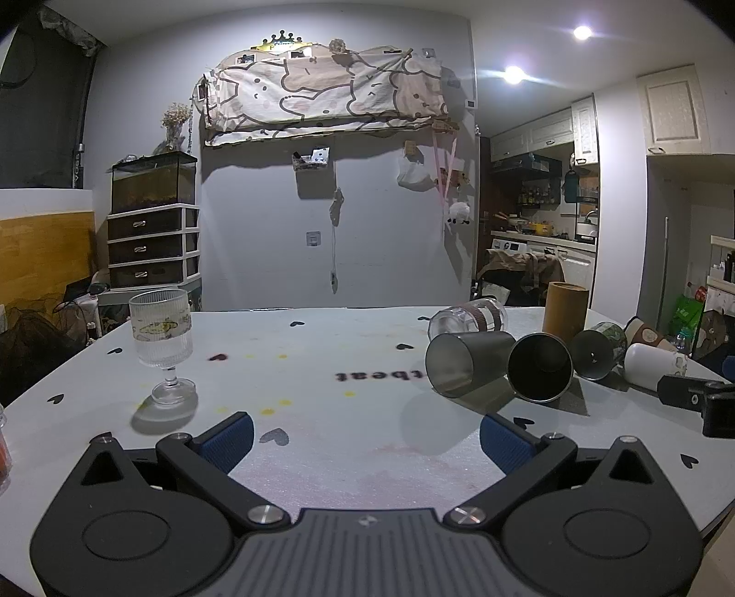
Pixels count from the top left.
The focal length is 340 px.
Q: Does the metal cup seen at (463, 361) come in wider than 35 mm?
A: yep
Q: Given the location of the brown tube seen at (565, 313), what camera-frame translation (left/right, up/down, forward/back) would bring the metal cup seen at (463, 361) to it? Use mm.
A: 190 mm right, 60 mm up, 86 mm forward
